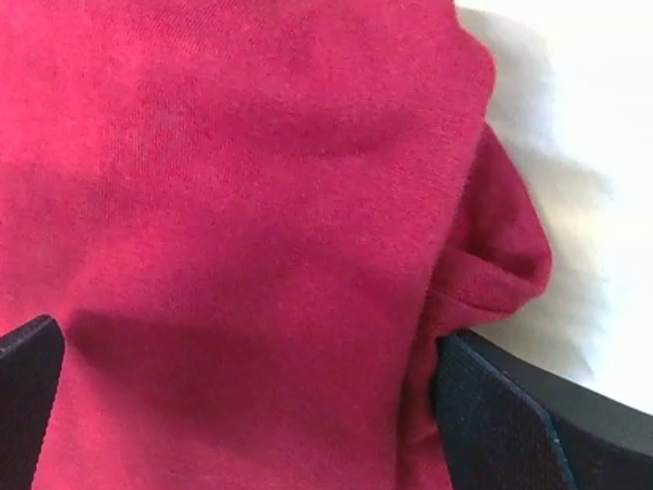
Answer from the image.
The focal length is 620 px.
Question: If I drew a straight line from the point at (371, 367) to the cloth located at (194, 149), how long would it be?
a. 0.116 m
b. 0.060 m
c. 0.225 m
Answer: b

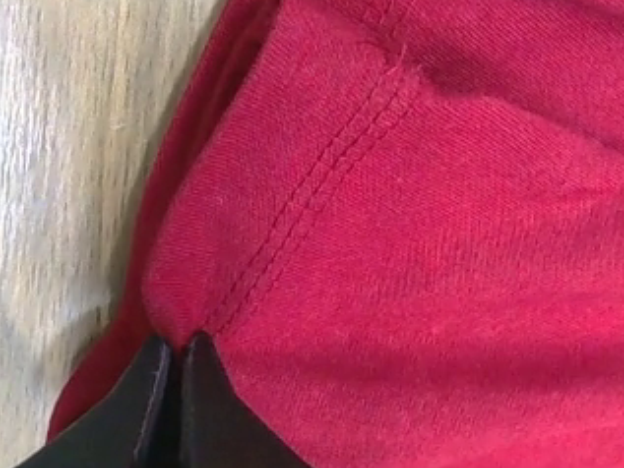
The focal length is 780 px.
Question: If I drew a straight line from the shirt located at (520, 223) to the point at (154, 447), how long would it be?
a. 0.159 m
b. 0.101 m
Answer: b

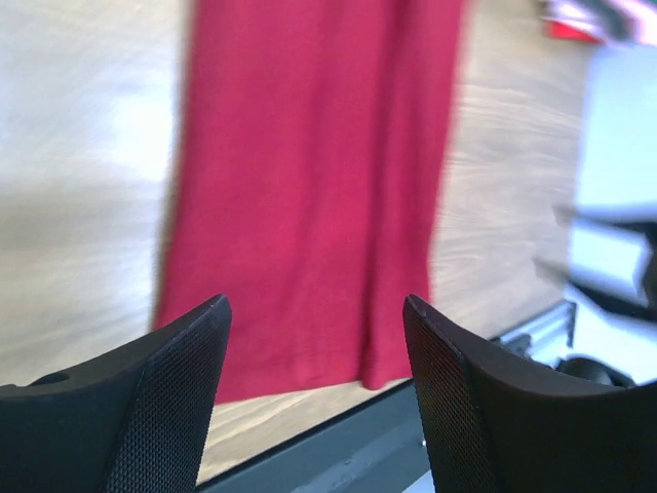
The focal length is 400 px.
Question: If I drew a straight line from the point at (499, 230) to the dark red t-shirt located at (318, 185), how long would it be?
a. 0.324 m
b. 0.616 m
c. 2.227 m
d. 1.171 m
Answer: a

